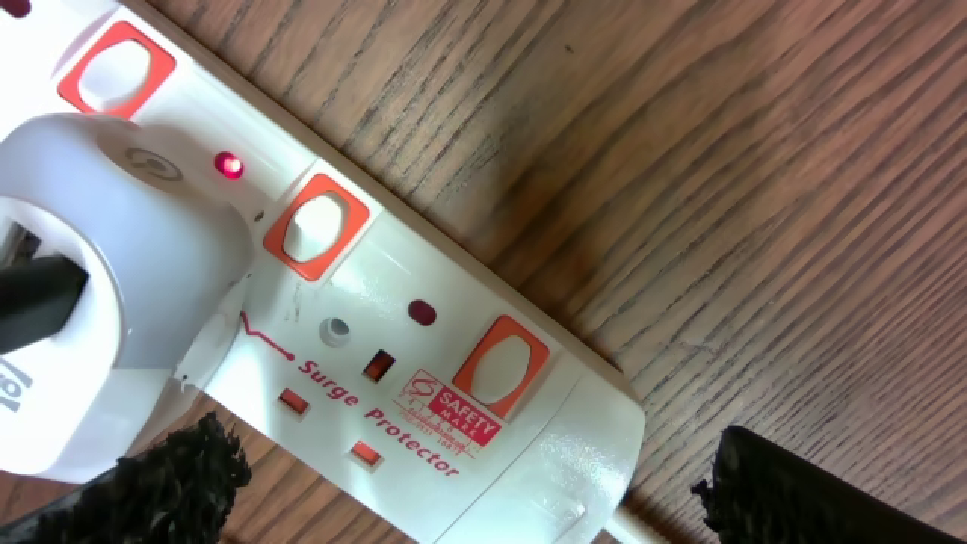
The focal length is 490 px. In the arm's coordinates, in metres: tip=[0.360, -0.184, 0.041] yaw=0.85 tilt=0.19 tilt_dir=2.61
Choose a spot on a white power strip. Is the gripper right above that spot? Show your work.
White power strip: at (499, 408)
Where the gripper would land: (482, 391)
Offset right in the picture: about 0.005 m
Offset up in the picture: about -0.004 m
Picture right, in the arm's axes = (cos(yaw), sin(yaw)) = (cos(0.85), sin(0.85)) = (0.660, 0.751)
Picture up, in the arm's axes = (-sin(yaw), cos(yaw)) = (-0.751, 0.660)
Move = offset right * picture right + offset up * picture up = 0.005 * (0.660, 0.751) + (-0.004) * (-0.751, 0.660) = (0.006, 0.001) m
Target = tip + move = (0.360, -0.184) + (0.006, 0.001) = (0.366, -0.183) m
Distance to move = sqrt(0.006^2 + 0.001^2) = 0.006 m
Lined up (within 0.02 m)? 0.006 < 0.02, so yes
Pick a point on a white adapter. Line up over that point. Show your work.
White adapter: at (91, 333)
Where the gripper would land: (482, 391)
Offset right in the picture: about -0.066 m
Offset up in the picture: about 0.026 m
Picture right, in the arm's axes = (cos(yaw), sin(yaw)) = (cos(0.85), sin(0.85)) = (0.660, 0.751)
Picture up, in the arm's axes = (-sin(yaw), cos(yaw)) = (-0.751, 0.660)
Move = offset right * picture right + offset up * picture up = -0.066 * (0.660, 0.751) + 0.026 * (-0.751, 0.660) = (-0.063, -0.032) m
Target = tip + move = (0.360, -0.184) + (-0.063, -0.032) = (0.297, -0.216) m
Distance to move = sqrt((-0.063)^2 + (-0.032)^2) = 0.071 m
Lined up to begin with (within 0.02 m)? 0.071 >= 0.02, so no
